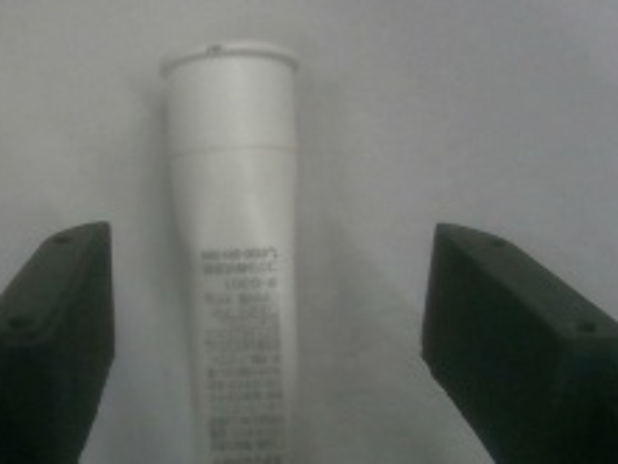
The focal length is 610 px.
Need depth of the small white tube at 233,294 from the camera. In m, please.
It's roughly 0.11 m from the lens.
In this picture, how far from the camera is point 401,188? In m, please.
Depth: 0.14 m.
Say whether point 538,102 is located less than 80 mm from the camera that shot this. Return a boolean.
False
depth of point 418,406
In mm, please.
Around 138 mm.
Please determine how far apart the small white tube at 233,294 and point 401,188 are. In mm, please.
Straight line: 51 mm.
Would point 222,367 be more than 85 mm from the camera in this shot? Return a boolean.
True
